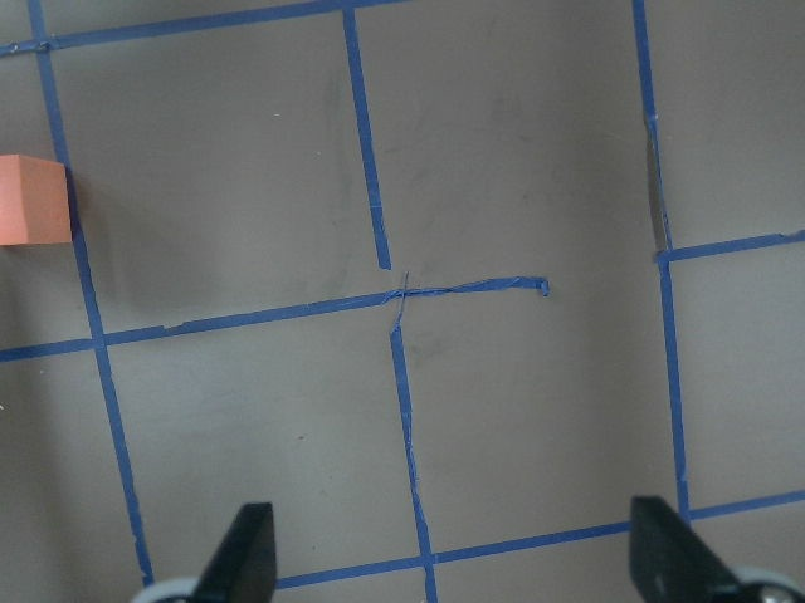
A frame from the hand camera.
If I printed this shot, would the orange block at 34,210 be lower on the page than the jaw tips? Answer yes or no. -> No
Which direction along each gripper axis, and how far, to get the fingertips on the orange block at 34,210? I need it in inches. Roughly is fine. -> Left by 11in, then up by 4in, then forward by 11in
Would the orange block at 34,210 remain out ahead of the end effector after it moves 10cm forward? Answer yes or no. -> Yes
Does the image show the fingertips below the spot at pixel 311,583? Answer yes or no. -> No
